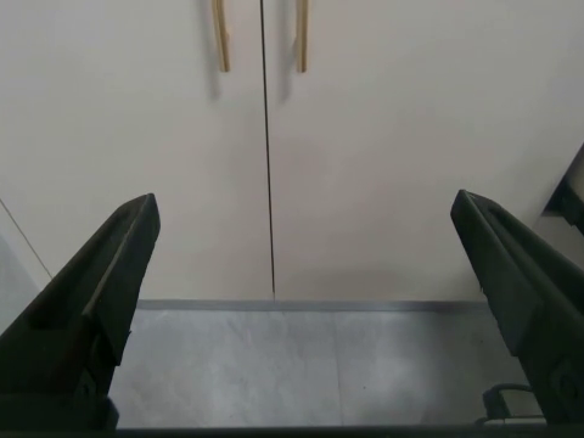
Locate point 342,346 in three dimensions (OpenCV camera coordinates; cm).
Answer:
(10.5, 26.7, 84.3)

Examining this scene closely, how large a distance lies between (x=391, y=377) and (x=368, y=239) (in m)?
0.327

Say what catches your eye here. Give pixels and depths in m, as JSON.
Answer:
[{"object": "cabinet doors", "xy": [275, 134], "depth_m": 0.510}]

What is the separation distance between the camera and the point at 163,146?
0.516 meters

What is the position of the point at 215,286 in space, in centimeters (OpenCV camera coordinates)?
(-13.9, 12.3, 72.6)

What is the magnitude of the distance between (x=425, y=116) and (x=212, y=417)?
62.4 centimetres

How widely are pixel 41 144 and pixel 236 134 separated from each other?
0.252m

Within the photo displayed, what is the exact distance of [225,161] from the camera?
0.536m

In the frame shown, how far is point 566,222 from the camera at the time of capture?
2.035 feet

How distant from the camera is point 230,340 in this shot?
33.07 inches

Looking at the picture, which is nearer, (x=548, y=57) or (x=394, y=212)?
(x=548, y=57)

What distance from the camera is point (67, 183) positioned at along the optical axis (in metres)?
0.547

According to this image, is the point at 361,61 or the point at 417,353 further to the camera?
the point at 417,353

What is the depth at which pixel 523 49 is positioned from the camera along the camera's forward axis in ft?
1.459

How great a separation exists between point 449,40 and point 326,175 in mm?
217

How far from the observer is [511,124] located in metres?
0.512

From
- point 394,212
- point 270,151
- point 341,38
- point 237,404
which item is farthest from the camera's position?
point 237,404

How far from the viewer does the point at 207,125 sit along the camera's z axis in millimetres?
497
